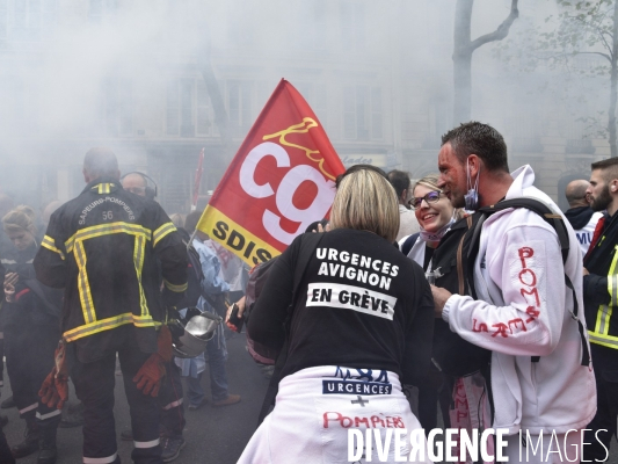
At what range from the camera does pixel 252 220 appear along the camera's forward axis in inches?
110

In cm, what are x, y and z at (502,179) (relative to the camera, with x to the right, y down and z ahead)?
(59, -16, 169)

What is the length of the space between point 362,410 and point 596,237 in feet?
5.86

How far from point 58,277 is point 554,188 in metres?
19.1

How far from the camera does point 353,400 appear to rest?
1389mm

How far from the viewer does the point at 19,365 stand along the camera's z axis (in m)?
3.36

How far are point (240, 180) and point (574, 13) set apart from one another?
36.6ft

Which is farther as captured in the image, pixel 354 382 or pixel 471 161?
pixel 471 161

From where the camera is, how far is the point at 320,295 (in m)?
1.45

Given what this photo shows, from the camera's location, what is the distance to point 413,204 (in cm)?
242

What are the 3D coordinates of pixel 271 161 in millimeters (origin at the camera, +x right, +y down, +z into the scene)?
(-189, -356, 2816)

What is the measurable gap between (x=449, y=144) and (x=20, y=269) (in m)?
2.98

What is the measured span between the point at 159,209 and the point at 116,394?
2330mm

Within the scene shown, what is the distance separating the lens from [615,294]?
2.30 metres

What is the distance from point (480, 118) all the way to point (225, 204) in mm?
11541

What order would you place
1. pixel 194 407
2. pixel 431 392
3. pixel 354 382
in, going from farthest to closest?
pixel 194 407 → pixel 431 392 → pixel 354 382

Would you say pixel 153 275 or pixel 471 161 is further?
pixel 153 275

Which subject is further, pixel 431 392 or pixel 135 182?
pixel 135 182

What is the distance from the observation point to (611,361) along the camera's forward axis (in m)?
2.36

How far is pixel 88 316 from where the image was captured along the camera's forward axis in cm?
264

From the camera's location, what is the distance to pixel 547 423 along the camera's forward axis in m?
1.53

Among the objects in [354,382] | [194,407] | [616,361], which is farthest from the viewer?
[194,407]

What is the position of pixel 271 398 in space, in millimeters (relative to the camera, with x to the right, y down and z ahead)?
(-105, 471, 1568)
